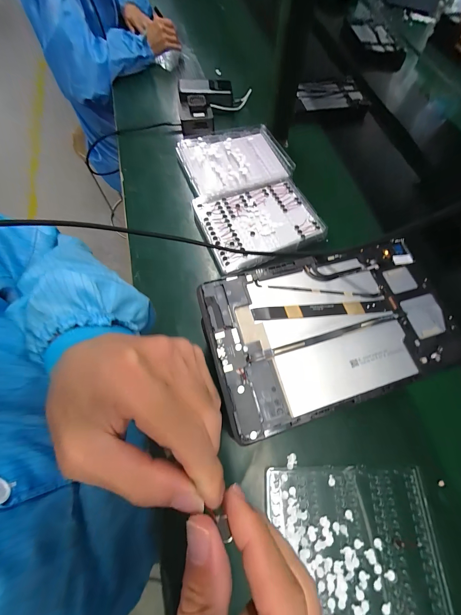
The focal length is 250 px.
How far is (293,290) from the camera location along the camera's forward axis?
0.252 metres

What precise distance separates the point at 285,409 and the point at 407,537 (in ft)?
0.943

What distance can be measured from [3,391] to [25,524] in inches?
3.78

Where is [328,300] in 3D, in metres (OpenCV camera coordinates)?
(0.103, -0.008, 0.247)

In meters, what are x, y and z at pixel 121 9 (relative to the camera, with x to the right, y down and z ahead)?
(-0.345, -0.982, 0.853)

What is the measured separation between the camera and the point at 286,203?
0.496m

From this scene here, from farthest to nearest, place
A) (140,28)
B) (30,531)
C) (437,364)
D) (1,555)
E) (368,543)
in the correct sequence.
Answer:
(140,28), (368,543), (437,364), (30,531), (1,555)

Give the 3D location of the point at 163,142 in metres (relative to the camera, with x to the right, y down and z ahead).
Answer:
(-0.152, -0.397, 0.615)

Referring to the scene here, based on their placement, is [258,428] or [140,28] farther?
[140,28]

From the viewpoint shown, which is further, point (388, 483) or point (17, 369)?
point (388, 483)

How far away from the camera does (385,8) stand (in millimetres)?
988

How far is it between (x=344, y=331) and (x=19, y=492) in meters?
0.283

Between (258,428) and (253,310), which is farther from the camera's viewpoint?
(253,310)

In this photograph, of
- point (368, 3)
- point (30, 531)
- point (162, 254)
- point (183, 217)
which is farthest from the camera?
point (368, 3)

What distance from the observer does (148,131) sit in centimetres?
63.6

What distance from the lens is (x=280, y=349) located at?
0.223m

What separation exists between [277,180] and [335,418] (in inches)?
18.35

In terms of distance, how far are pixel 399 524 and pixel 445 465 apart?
28.8cm

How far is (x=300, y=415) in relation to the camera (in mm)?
203

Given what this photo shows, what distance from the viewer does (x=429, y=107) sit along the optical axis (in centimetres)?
100.0

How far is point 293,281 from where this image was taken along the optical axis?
256 millimetres

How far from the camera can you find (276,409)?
20.4cm

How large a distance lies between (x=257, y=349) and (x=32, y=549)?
0.687ft
